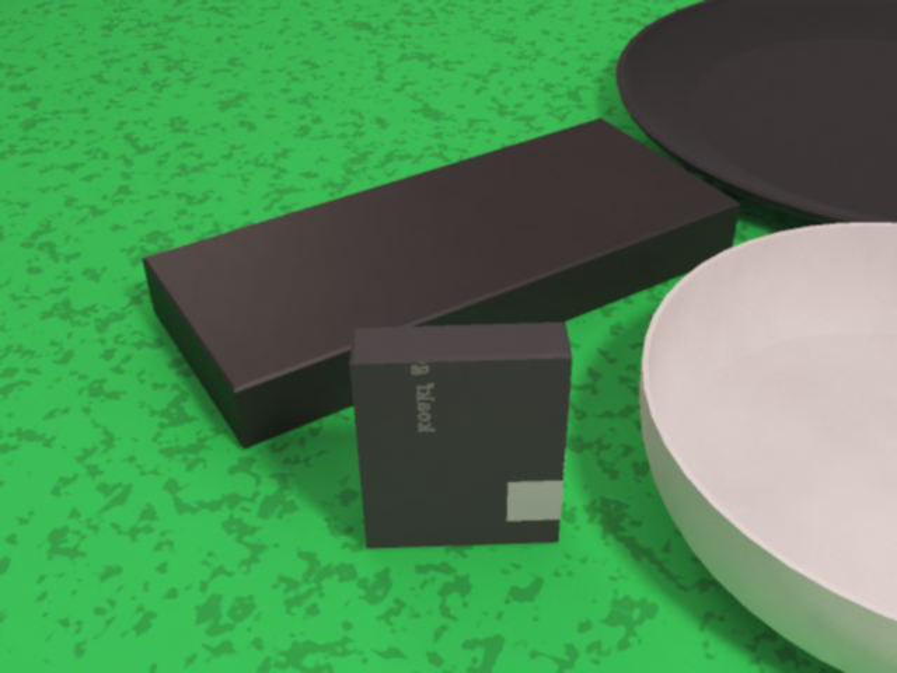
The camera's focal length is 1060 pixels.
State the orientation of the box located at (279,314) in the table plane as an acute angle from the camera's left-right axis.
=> 31°
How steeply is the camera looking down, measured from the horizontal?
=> 38°
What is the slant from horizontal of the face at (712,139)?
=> 2°
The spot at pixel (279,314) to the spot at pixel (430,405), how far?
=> 3 in
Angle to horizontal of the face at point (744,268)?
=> 86°
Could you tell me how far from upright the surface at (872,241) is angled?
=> 2°
